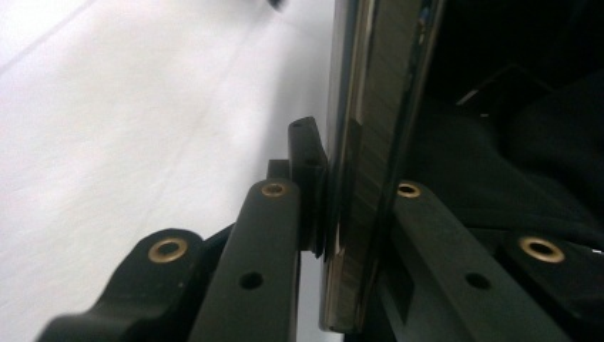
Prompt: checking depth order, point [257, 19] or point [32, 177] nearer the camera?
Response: point [32, 177]

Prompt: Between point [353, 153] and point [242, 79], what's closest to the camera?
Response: point [353, 153]

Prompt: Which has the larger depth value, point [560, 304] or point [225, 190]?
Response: point [225, 190]

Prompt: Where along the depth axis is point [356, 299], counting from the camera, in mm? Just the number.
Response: 84

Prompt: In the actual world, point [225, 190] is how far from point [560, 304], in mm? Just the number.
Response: 145

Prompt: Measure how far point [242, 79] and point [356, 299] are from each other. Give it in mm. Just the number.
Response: 172

